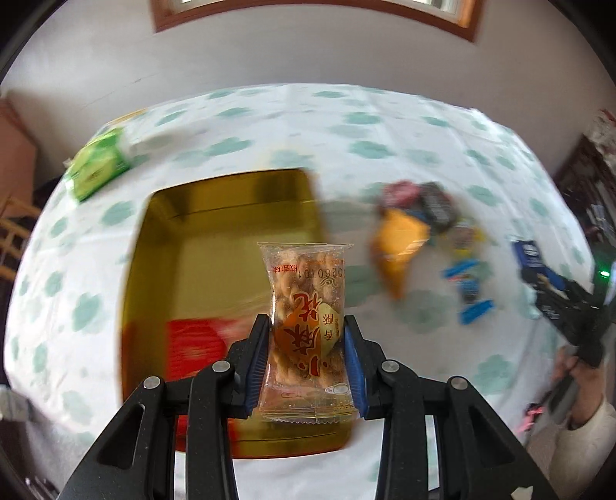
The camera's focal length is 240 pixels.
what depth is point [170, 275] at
21.5 cm
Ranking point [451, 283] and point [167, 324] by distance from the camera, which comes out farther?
point [451, 283]
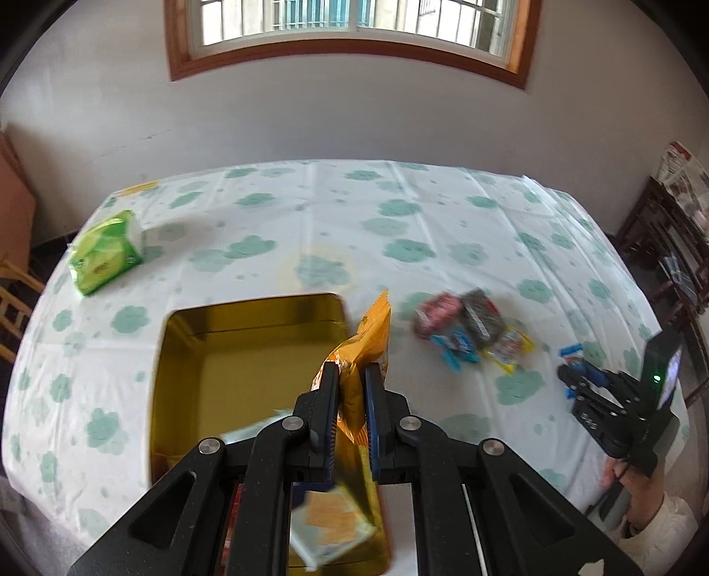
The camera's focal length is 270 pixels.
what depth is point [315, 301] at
24.7 cm
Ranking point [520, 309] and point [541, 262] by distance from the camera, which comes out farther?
point [541, 262]
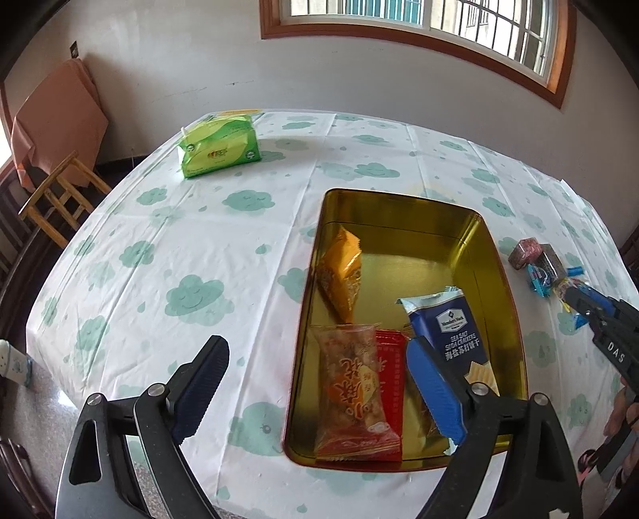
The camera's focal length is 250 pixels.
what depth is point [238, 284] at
23.0 cm
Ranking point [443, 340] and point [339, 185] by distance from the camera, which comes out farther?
point [339, 185]
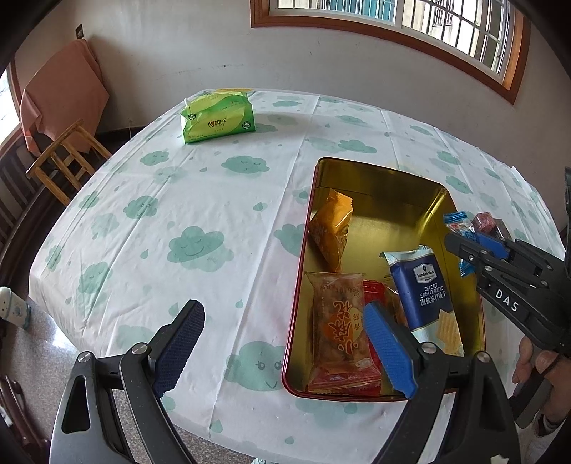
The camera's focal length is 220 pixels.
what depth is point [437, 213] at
23.7 cm
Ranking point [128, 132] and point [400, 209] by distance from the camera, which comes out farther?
point [128, 132]
